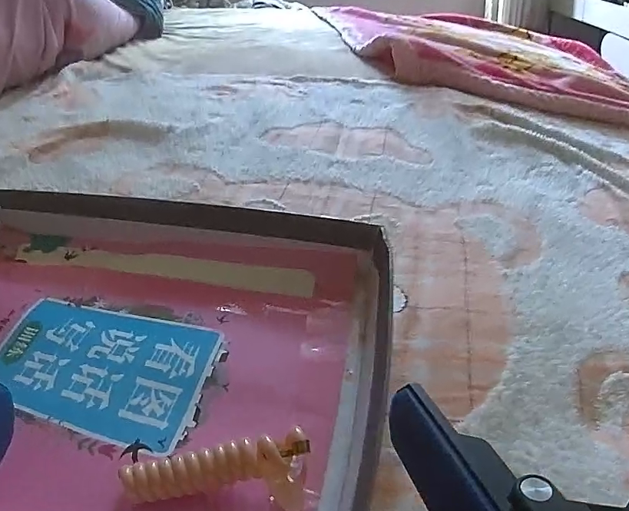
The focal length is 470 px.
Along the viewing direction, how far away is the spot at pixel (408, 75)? 0.675 m
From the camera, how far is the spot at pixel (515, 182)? 0.452 m
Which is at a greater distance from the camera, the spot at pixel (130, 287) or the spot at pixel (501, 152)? the spot at pixel (501, 152)
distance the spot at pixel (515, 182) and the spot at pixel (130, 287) 0.379 m
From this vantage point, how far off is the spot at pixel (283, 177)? 0.420 m
